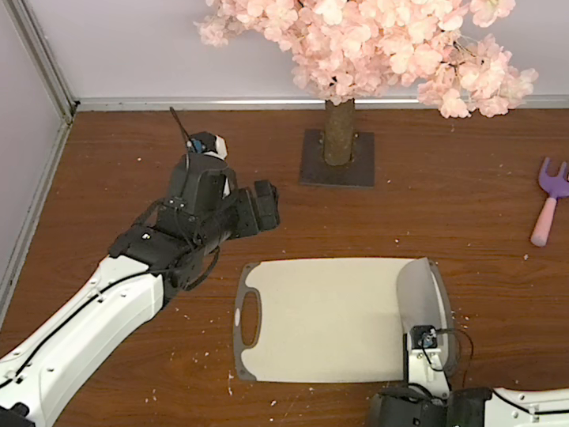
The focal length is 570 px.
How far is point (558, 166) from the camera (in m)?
1.10
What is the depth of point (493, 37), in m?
0.78
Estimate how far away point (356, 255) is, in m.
1.01
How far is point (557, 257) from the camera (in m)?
1.01
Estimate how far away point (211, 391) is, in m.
0.86
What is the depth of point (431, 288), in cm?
95.7
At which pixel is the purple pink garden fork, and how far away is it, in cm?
(559, 185), 107.5 cm
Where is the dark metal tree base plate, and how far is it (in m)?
(314, 168), 1.125 m
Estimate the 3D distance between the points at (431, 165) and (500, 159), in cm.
13.7
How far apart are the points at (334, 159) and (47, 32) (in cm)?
62.6
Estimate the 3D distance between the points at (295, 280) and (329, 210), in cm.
15.7
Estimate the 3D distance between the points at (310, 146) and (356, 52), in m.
0.44
